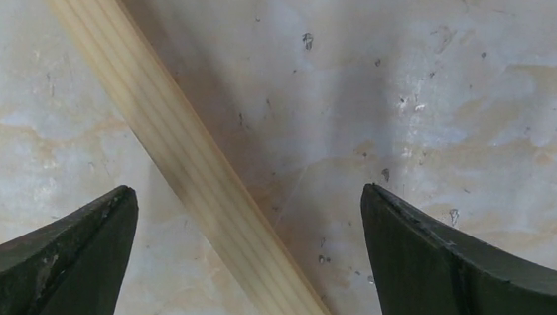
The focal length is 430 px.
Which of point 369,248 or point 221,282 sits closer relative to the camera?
point 369,248

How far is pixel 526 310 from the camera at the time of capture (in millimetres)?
63

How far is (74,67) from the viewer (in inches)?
6.11

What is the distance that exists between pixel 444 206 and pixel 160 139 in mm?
105

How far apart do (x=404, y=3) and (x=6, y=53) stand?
14.7 cm

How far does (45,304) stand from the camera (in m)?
0.09

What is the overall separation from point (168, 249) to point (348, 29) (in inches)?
4.28

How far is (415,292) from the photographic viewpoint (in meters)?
0.10

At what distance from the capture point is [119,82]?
0.449 feet

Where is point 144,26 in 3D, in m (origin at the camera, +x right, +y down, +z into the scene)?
(-0.048, -0.047, 0.150)

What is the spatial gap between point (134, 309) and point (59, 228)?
9.2 centimetres

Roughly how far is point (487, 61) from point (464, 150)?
32 mm

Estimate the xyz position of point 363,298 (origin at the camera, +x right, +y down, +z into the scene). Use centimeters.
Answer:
(3.3, 5.5, 17.3)

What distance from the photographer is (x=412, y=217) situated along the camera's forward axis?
0.11 meters

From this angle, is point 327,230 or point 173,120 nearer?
point 173,120

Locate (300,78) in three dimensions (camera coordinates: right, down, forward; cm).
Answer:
(0.8, -2.8, 15.3)

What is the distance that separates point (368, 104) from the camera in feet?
0.51

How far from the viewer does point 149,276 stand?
0.17 m

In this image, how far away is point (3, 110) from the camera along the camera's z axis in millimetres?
160

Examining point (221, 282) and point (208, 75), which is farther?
point (221, 282)
